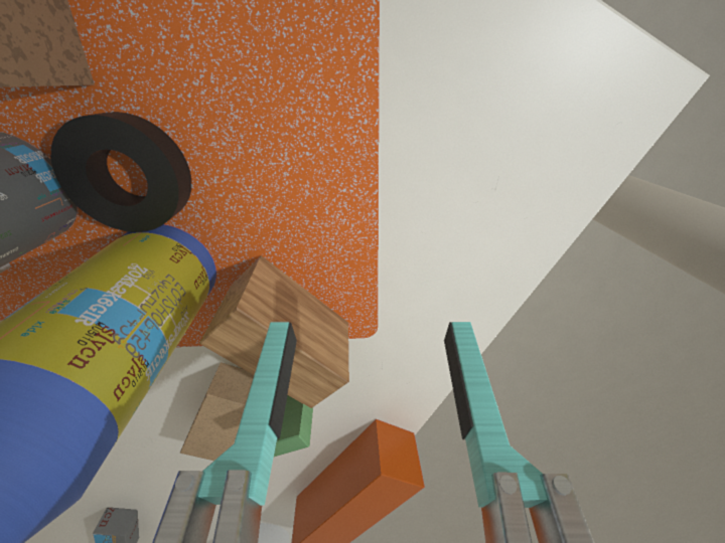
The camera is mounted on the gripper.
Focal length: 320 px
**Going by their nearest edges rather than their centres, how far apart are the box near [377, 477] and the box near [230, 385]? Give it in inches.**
Approximately 4.8 inches.

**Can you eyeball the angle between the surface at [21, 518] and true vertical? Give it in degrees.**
Approximately 27 deg.

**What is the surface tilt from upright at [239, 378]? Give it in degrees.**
Approximately 0 deg.

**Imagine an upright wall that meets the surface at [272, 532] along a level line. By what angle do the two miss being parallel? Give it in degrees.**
Approximately 7 deg.

